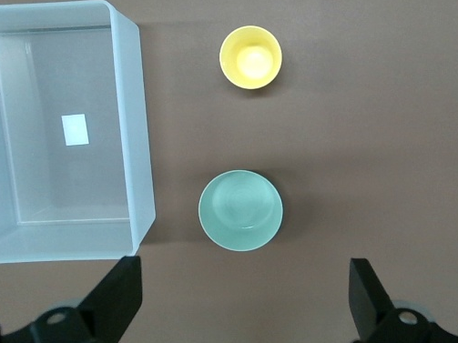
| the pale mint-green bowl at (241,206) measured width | 4.8 in |
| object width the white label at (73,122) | 1.3 in |
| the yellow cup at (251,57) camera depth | 20.1 in |
